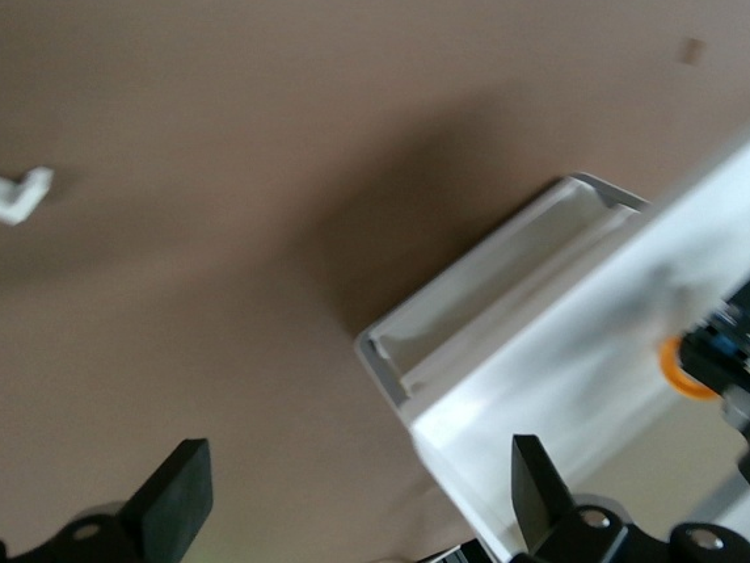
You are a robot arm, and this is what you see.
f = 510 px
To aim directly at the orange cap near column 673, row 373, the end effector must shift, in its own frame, down.
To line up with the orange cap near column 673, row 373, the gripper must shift right.
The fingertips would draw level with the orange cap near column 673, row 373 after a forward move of 187 millimetres.
